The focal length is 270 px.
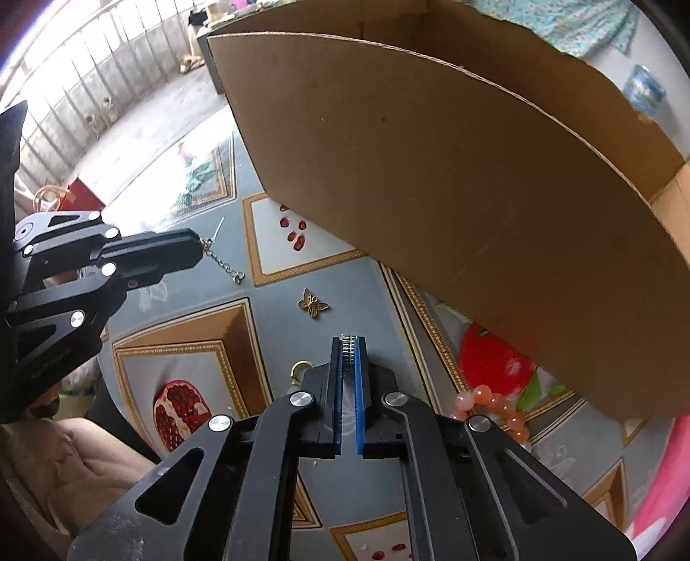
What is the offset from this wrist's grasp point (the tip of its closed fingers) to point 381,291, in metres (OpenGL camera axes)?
(0.014, 0.033, -0.007)

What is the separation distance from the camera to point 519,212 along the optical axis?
0.211ft

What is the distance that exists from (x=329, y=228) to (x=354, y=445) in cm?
11.3

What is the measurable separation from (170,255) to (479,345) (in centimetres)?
15.0

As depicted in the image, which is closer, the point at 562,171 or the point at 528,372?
the point at 562,171

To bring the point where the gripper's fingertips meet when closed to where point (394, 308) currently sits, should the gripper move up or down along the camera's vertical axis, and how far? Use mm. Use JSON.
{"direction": "up", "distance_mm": 25}

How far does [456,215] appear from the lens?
0.08m

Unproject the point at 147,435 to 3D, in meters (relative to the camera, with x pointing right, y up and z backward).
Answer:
(-0.121, -0.089, -0.103)

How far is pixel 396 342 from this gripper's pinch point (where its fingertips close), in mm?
23

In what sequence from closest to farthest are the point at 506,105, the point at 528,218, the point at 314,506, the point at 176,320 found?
the point at 506,105 < the point at 528,218 < the point at 314,506 < the point at 176,320

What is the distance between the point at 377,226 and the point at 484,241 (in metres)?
0.05

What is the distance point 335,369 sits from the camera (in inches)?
3.72

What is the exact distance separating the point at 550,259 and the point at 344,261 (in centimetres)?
10.2

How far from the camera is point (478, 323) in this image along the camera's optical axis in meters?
0.12

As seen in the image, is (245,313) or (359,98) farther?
(245,313)

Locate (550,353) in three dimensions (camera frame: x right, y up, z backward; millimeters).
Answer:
(98, -34, -101)

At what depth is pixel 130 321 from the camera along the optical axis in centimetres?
13.0

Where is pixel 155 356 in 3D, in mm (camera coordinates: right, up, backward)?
(-115, -42, -121)

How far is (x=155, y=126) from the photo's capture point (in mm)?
964

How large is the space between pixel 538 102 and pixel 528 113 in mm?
190

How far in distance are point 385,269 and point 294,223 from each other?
6.1cm

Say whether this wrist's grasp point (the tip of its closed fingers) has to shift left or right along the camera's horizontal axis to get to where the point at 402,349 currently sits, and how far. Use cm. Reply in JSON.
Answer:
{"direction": "right", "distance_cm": 2.3}

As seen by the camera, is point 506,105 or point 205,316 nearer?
point 506,105

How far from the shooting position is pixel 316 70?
0.207 feet

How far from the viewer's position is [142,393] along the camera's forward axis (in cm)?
11.2

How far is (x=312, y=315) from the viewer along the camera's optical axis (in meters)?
0.13

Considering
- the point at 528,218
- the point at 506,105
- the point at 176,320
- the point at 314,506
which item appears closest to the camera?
the point at 506,105
